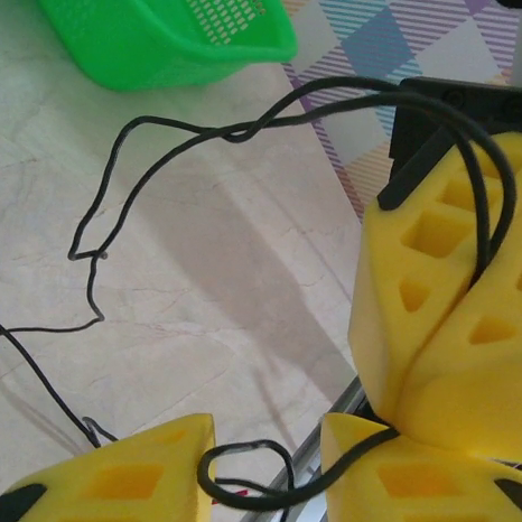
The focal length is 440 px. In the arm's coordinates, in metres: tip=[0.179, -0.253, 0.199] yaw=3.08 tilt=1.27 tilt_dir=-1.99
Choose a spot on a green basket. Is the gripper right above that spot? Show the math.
Green basket: pixel (130, 44)
Spot straight below the gripper: (268, 436)
Gap right in the image ≈ -0.024 m
Gap up in the image ≈ 0.283 m
Image right, in the arm's axes = (cos(yaw), sin(yaw)) = (cos(3.08), sin(3.08)) = (-0.998, 0.062)
Image up, in the arm's axes = (-sin(yaw), cos(yaw)) = (-0.062, -0.998)
Move = gap right × image right + gap up × image up = -0.024 × (-0.998, 0.062) + 0.283 × (-0.062, -0.998) = (0.006, -0.284) m
Goal = tip + move = (0.179, -0.253) + (0.006, -0.284) = (0.185, -0.537) m
Length of the move = √(0.006² + (-0.284)²) = 0.284 m
Lined up (within 0.02 m)? 0.284 ≥ 0.02, so no
